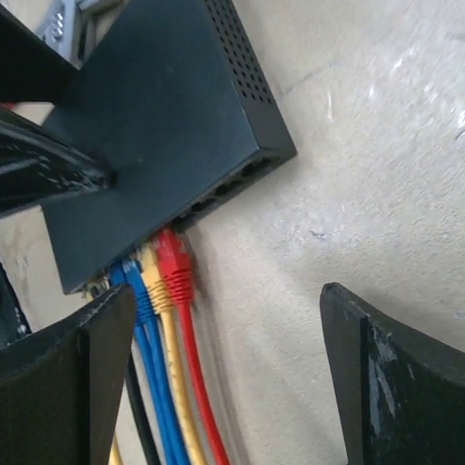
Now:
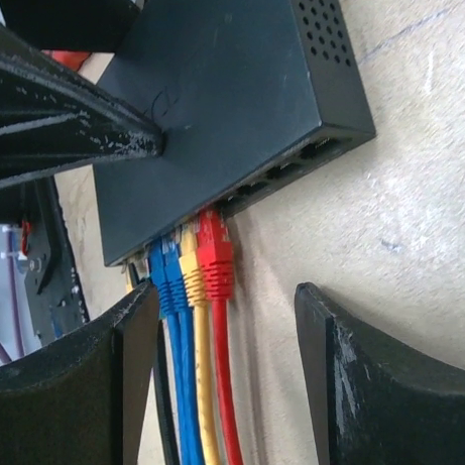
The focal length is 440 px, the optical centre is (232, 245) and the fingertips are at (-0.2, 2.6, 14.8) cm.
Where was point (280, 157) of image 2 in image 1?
[228, 176]
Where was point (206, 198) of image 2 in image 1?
[164, 217]
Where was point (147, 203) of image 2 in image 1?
[104, 230]
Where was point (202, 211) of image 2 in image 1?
[160, 229]
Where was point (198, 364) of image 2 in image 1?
[171, 362]
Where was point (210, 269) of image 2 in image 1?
[173, 277]
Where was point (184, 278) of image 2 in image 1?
[148, 291]
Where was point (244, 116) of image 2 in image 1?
[195, 148]
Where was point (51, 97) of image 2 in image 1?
[15, 146]
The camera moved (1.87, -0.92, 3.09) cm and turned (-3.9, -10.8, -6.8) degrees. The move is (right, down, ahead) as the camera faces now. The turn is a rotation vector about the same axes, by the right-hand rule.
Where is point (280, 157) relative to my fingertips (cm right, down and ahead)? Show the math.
In image 1: (228, 176)
Lens distortion: small
With the camera's turn undone = (228, 176) rotated by (3.9, 10.8, 6.8) degrees = (323, 148)
Parallax in x = 323 - 280 = 43 px
Pixels from centre = 323 - 232 = 91 px
Depth = (focal length × move right - pixels from centre × move ahead) / parallax = (440 × 1.87 - 91 × 3.09) / 43 = (822.8 - 281.19) / 43 = 541.61 / 43 = 12.6 cm
Right of the camera = (x - centre x) × depth / focal length = (280 - 232) × 12.6 / 440 = 1.4 cm
Down from the camera = (y - centre y) × depth / focal length = (157 - 245) × 12.6 / 440 = -2.5 cm
Offset = (right, down, depth) - fingertips = (1.4, -2.5, 12.6) - (-0.2, 2.6, 14.8) = (1.6, -5.1, -2.2) cm
Between the fingers? no
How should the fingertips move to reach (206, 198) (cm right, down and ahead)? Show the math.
In image 1: (164, 217)
Lens distortion: small
With the camera's turn undone = (164, 217) rotated by (3.9, 10.8, 6.8) degrees = (253, 184)
Parallax in x = 253 - 206 = 47 px
Pixels from centre = 253 - 232 = 21 px
Depth = (focal length × move right - pixels from centre × move ahead) / parallax = (440 × 1.87 - 21 × 3.09) / 47 = (822.8 - 64.89) / 47 = 757.91 / 47 = 16.1 cm
Right of the camera = (x - centre x) × depth / focal length = (206 - 232) × 16.1 / 440 = -1.0 cm
Down from the camera = (y - centre y) × depth / focal length = (198 - 245) × 16.1 / 440 = -1.7 cm
Offset = (right, down, depth) - fingertips = (-1.0, -1.7, 16.1) - (-0.2, 2.6, 14.8) = (-0.8, -4.3, 1.3) cm
Between the fingers? no
